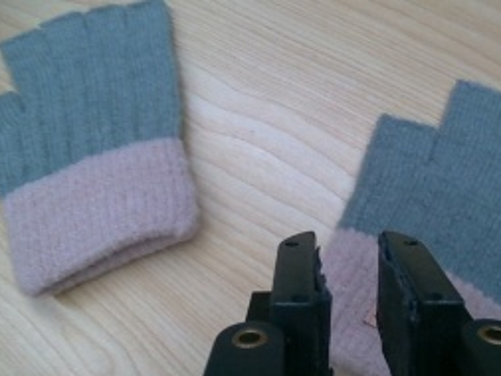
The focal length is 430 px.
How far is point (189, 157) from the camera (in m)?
0.211
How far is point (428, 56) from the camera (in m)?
0.228
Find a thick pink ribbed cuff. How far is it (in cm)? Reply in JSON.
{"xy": [101, 212], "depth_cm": 19.1}
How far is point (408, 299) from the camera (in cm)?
7.7
